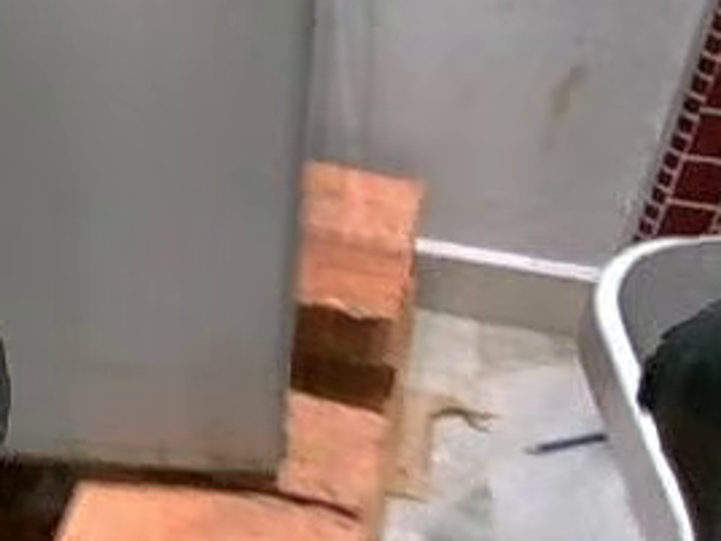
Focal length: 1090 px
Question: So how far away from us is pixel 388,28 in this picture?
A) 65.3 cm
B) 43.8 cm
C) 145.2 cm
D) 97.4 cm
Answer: D

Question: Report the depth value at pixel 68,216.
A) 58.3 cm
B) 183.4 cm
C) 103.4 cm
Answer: A

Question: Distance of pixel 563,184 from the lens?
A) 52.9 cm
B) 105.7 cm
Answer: B

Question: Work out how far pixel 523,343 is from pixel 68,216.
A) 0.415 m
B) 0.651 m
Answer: B

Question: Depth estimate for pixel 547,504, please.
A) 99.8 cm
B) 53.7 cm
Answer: A

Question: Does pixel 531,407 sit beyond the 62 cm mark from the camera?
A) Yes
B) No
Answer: A

